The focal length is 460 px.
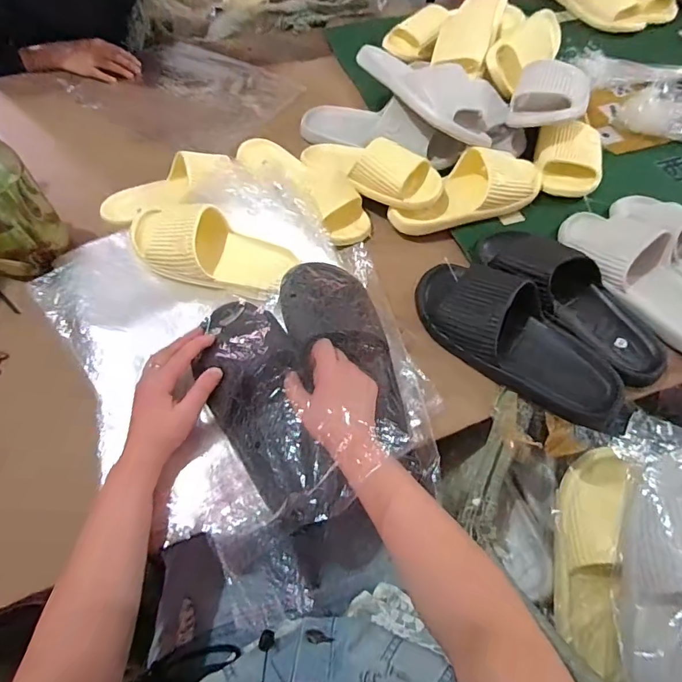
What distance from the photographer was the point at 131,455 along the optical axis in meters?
0.474

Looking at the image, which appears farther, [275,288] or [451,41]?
[451,41]

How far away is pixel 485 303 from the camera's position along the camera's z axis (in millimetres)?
564

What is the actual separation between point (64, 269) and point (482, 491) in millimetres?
601

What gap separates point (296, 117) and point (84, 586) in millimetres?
778

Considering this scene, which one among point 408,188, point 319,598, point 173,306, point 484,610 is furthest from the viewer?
point 408,188

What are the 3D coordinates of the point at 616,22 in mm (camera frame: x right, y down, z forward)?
(598, -690, 1001)

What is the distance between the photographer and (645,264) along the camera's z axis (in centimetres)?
62.6

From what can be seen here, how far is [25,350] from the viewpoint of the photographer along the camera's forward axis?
60.7 cm

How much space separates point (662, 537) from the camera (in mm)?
452

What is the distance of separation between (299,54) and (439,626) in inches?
43.86

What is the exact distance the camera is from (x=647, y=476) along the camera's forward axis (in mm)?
476

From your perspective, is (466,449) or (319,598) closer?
(319,598)

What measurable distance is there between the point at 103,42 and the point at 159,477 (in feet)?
2.837

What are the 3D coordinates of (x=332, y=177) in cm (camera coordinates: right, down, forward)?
(-1.3, -23.6, 66.6)

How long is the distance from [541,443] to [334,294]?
29.6 centimetres

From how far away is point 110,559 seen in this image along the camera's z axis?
1.430ft

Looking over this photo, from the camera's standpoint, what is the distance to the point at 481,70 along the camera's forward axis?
0.800 meters

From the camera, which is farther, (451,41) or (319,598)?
(451,41)

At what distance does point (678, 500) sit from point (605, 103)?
0.771 meters

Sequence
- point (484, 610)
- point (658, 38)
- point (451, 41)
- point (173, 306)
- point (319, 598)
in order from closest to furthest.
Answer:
point (484, 610) < point (319, 598) < point (173, 306) < point (451, 41) < point (658, 38)

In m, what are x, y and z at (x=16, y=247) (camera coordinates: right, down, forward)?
(-0.433, -0.125, 0.616)

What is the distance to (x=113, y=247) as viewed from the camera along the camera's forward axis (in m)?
0.635
